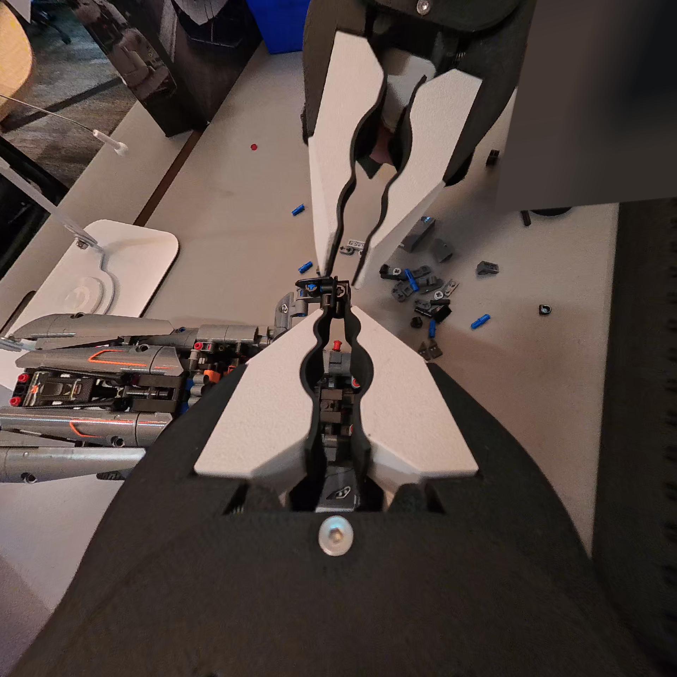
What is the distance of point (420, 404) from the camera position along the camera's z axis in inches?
3.13

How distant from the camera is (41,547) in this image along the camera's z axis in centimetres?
24.5

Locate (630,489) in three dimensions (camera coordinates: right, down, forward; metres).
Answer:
(0.177, 0.092, 0.172)

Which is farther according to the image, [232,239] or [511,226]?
[232,239]

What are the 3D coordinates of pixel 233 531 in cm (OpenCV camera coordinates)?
(-1.8, 3.4, 5.0)

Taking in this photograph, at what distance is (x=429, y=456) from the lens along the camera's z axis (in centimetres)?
6.6

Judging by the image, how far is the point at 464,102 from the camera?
4.81 inches

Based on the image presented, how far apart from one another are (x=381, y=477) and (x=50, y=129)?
3.214 m

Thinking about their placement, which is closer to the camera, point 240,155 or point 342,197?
point 342,197

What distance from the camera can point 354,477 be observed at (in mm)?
179

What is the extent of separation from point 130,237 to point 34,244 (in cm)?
16.8

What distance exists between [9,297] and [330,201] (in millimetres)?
481

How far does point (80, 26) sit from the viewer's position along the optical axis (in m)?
2.552

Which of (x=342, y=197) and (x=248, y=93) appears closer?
(x=342, y=197)

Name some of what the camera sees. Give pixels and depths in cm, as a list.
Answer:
- counter (227, 205): 34.7 cm

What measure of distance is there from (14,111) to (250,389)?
12.210 feet

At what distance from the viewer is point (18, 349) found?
1.002ft

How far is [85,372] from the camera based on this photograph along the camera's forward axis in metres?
0.188
